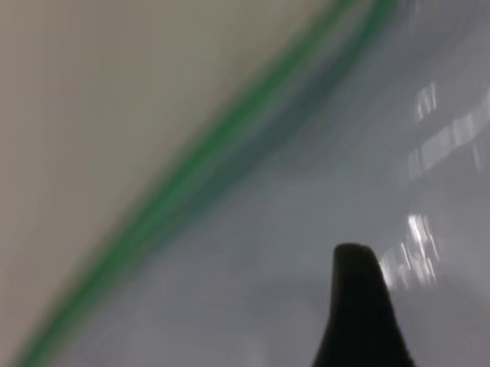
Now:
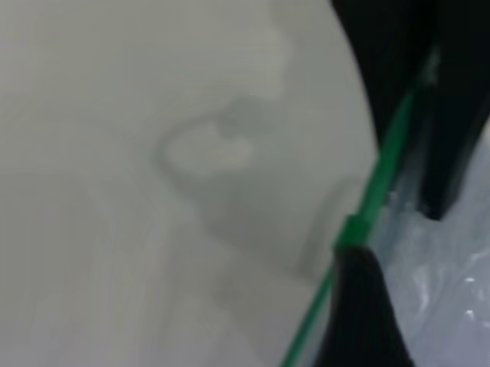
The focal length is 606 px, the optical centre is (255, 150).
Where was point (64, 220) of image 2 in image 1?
[165, 6]
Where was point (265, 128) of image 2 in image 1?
out of view
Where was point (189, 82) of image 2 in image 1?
out of view
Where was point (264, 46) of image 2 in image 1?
out of view
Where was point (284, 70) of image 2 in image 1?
out of view
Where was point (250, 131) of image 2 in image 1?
out of view
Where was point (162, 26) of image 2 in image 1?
out of view
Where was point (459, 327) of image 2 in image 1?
out of view
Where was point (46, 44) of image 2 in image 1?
out of view
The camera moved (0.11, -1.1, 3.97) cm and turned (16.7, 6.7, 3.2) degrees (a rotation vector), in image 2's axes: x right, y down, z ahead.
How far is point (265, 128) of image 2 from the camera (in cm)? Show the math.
Match in image 1: out of view, so can't triangulate
Estimated depth ≈ 31.9 cm
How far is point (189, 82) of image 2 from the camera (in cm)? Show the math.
Match in image 1: out of view, so can't triangulate
Estimated depth ≈ 33.7 cm
